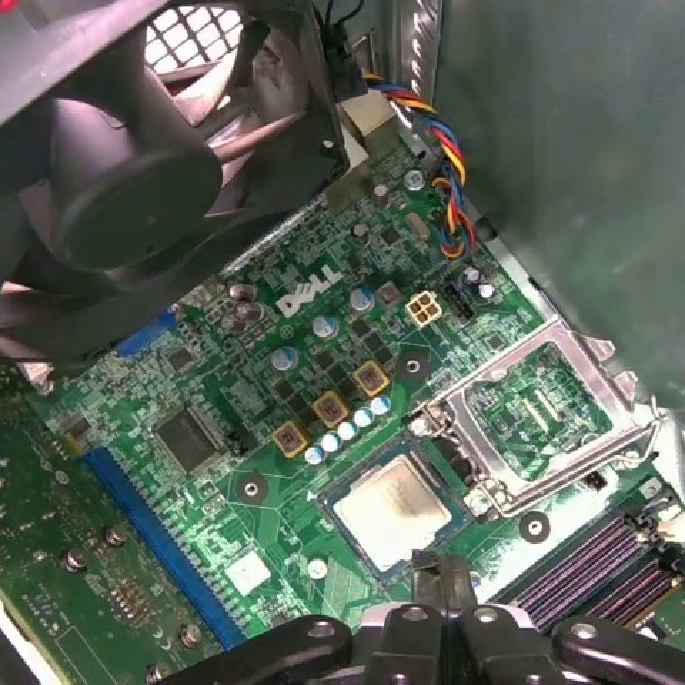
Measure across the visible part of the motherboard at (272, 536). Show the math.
Physical span ≈ 17.4 cm
Endpoints: (41, 650), (604, 374)
Span in pixels = √((604 − 41)² + (650 − 374)²) = 627 px
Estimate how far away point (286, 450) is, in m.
0.20
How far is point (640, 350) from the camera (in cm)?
17.3
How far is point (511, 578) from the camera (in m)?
0.21
